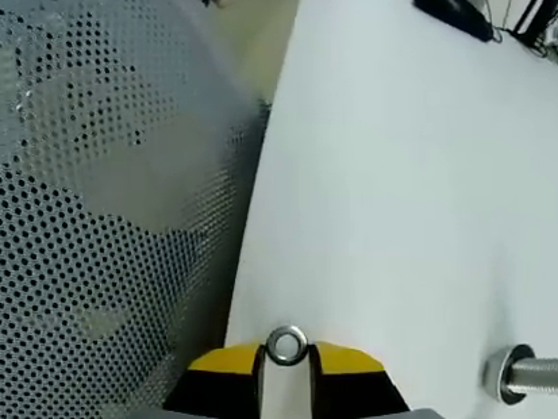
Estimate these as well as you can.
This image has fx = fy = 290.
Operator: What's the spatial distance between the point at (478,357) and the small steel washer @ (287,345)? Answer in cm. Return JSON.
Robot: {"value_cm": 11.1}
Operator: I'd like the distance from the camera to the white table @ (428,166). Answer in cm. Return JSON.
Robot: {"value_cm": 16.2}
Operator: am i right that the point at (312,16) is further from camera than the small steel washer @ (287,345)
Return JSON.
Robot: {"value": true}
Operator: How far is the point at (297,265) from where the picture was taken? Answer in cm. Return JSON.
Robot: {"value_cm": 13.7}
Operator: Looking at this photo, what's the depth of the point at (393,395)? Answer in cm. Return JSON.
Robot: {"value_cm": 6.5}
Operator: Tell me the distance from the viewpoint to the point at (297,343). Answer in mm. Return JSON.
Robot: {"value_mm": 121}
